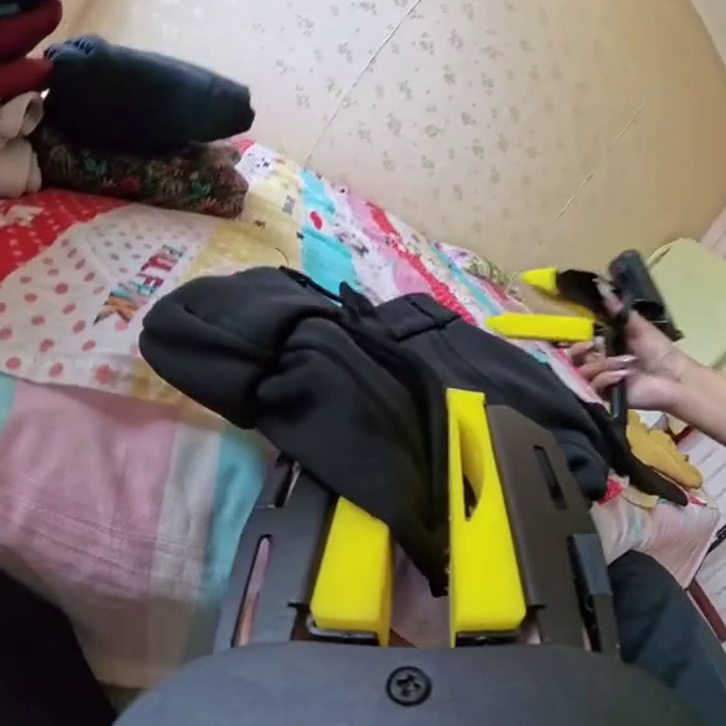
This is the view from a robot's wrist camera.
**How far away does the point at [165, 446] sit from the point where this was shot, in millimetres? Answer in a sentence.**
Along the camera's viewing axis, the point at [165, 446] is 195 mm out.

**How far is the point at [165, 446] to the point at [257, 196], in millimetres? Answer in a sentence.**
The actual distance between the point at [165, 446] and the point at [257, 196] is close to 641 mm.

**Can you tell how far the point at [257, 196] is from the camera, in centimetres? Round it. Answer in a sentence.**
Relative to the camera, the point at [257, 196] sits at a depth of 70 cm.

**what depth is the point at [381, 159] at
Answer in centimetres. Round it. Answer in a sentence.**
The point at [381, 159] appears at a camera distance of 161 cm.

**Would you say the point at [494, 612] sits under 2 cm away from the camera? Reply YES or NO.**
NO

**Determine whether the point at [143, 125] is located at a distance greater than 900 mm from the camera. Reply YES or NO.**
NO

